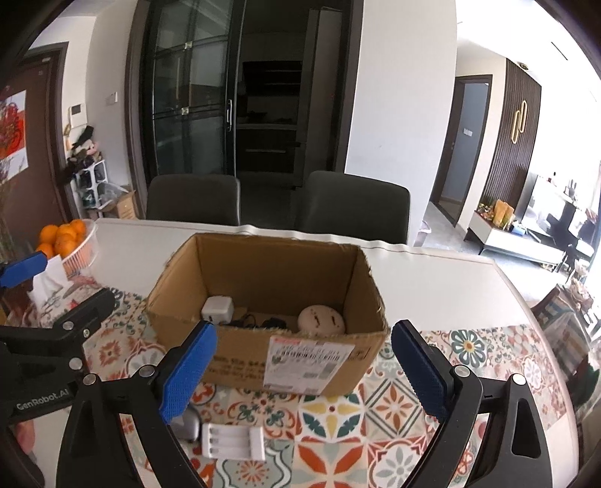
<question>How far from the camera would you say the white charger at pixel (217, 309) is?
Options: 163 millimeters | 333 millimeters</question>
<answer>333 millimeters</answer>
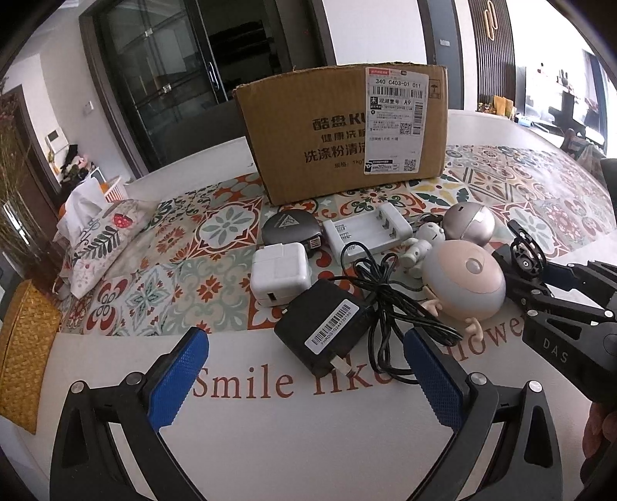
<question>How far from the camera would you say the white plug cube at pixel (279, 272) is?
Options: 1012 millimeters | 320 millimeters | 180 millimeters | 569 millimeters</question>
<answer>180 millimeters</answer>
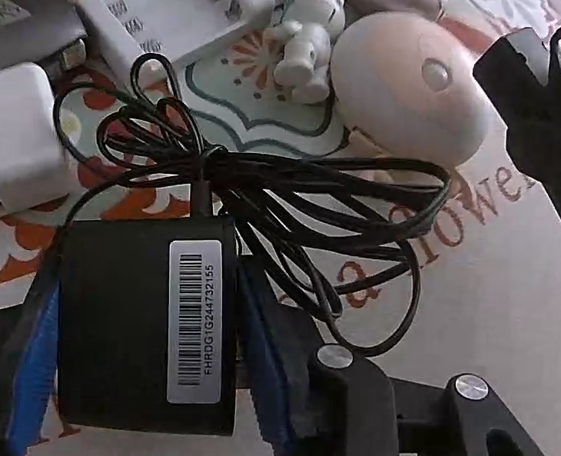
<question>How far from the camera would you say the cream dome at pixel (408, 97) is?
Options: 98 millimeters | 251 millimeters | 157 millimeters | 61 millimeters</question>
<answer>157 millimeters</answer>
